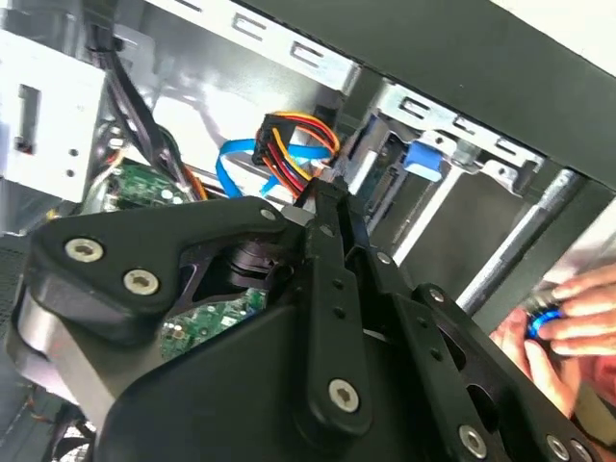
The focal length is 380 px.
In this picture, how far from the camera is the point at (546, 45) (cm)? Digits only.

13.8

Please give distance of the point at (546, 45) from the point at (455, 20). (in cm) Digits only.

3.6

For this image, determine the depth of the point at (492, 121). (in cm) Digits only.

15.1

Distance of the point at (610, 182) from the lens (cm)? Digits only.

16.5

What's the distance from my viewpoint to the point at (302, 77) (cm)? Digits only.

30.2

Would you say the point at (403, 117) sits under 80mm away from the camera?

no

